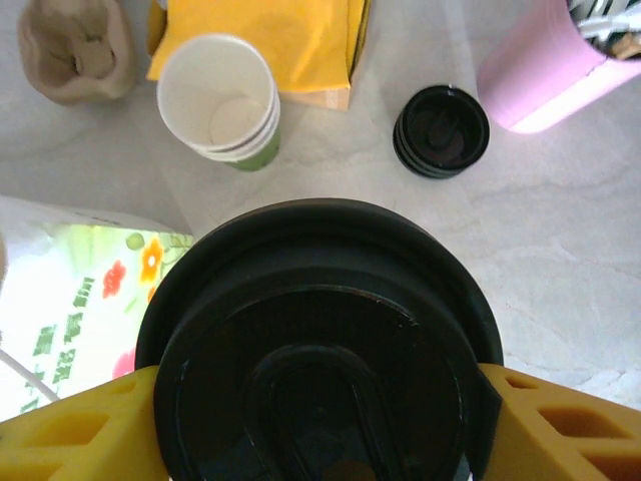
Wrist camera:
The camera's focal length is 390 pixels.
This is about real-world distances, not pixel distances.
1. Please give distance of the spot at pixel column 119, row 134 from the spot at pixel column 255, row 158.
0.193 meters.
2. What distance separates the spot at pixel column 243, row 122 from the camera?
0.378 meters.
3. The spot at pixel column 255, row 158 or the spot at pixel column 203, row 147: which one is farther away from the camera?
The spot at pixel column 255, row 158.
